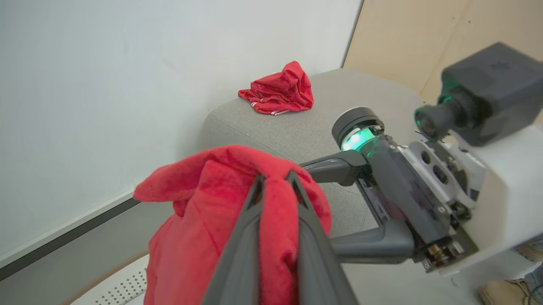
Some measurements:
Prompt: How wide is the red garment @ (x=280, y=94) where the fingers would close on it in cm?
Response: 11.4 centimetres.

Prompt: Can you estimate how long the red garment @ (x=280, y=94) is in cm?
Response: 17.7 centimetres.

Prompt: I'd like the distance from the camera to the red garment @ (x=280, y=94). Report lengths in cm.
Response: 59.5 centimetres.

